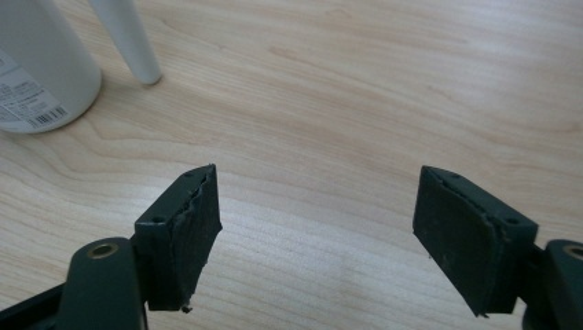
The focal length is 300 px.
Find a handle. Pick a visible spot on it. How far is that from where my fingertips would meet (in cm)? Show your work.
Where the fingertips would meet: pixel (314, 187), depth ≈ 11.2 cm
Handle: pixel (129, 41), depth ≈ 16.9 cm
Ahead = object depth − fingertip depth = 16.9 − 11.2 = 5.7 cm
Right of the fingertips ≈ -10.0 cm
Down from the fingertips ≈ -7.9 cm
Total distance = √(ahead² + right² + down²) = √(5.7² + (-10.0)² + (-7.9)²) = 14.0 cm
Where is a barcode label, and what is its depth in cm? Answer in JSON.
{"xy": [24, 98], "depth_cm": 15.7}
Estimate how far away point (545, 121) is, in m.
0.196
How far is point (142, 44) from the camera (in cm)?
17.4
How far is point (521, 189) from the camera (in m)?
0.173
